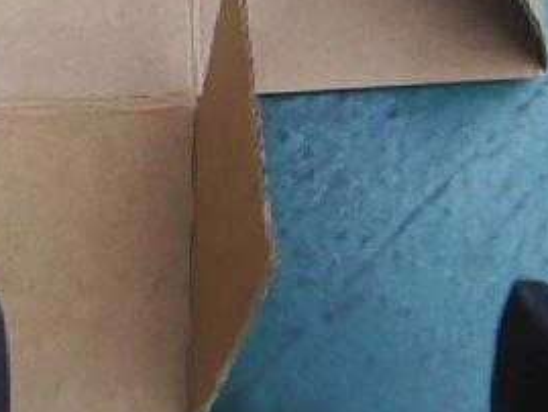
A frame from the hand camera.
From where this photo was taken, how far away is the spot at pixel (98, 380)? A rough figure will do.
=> 28cm
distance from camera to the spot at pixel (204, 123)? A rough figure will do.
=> 27cm
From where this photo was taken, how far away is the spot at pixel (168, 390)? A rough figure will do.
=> 27cm
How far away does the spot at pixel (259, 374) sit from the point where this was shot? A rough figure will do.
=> 30cm
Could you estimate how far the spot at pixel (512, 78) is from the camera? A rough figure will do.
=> 30cm
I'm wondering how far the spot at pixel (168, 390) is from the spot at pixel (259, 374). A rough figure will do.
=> 3cm
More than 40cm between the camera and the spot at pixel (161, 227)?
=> Nope
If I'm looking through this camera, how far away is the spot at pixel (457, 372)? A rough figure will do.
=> 30cm
